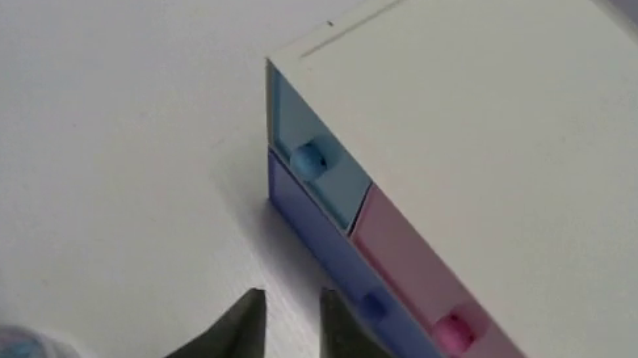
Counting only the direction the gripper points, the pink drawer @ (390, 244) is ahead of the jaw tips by 7.8 centimeters.
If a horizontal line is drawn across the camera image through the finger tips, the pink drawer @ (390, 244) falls above it.
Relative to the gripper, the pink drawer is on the right.
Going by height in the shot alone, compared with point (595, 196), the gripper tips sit lower.
